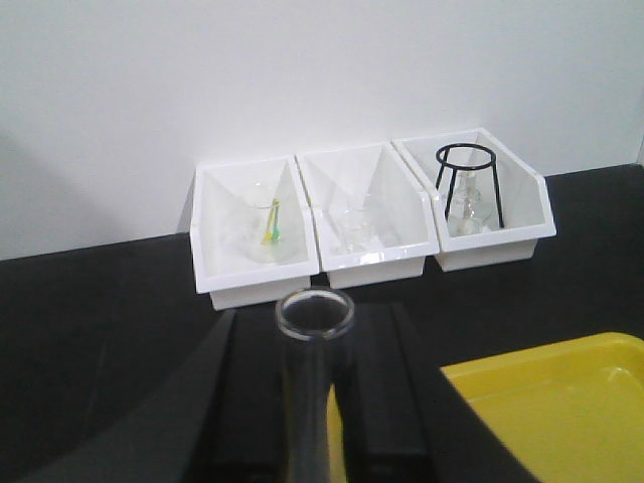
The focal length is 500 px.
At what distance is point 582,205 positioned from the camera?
0.81 meters

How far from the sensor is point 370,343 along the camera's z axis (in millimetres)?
98

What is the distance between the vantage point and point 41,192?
753mm

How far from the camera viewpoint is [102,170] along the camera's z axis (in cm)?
75.2

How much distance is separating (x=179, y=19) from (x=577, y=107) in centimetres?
64.6

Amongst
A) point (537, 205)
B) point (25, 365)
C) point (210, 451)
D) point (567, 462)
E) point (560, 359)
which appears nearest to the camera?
point (210, 451)

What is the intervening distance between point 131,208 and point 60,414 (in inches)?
13.31

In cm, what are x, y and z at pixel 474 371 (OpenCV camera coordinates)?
(16.3, 15.2, 50.5)

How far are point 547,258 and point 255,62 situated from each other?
498 millimetres

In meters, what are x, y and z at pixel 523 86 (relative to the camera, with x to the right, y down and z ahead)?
(0.337, -0.217, 0.798)

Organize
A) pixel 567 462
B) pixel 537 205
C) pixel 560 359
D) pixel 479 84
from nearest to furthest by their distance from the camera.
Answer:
pixel 567 462 → pixel 560 359 → pixel 537 205 → pixel 479 84

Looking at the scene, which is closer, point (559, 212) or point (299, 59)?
point (299, 59)

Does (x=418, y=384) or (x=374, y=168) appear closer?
(x=418, y=384)

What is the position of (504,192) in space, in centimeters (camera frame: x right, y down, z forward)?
(28.4, -4.3, 73.8)

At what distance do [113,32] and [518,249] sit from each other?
61.7 cm

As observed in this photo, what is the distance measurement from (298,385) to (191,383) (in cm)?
2.1

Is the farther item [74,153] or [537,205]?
[74,153]

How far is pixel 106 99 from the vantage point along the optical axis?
69.9 centimetres

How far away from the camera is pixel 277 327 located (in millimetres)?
99

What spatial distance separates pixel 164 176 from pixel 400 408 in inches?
29.20

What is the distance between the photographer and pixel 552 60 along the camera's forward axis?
784mm

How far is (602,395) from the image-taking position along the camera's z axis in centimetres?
50.7

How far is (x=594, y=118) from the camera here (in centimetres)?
85.2
